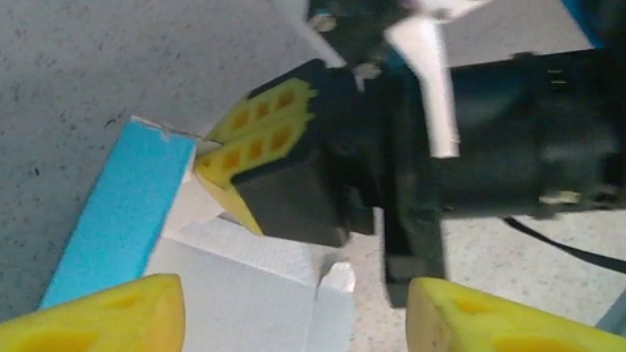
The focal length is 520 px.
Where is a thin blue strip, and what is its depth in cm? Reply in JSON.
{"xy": [124, 214], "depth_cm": 17.3}
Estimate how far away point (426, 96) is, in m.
0.15
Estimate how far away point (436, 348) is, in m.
0.08
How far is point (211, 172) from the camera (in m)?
0.20
